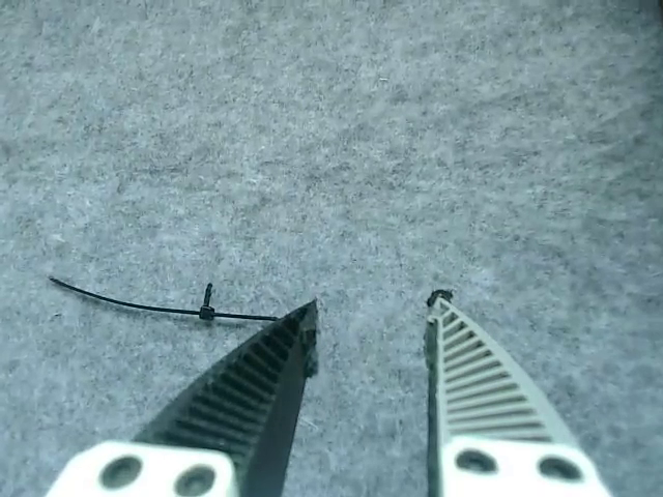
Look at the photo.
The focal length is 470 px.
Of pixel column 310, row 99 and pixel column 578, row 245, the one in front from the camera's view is pixel column 578, row 245.
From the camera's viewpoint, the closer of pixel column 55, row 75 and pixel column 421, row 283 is pixel column 421, row 283.
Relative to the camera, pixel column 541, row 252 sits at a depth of 6.3 inches.
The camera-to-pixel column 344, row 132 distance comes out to 7.3 inches.
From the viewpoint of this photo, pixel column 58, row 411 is 7.1 inches away.
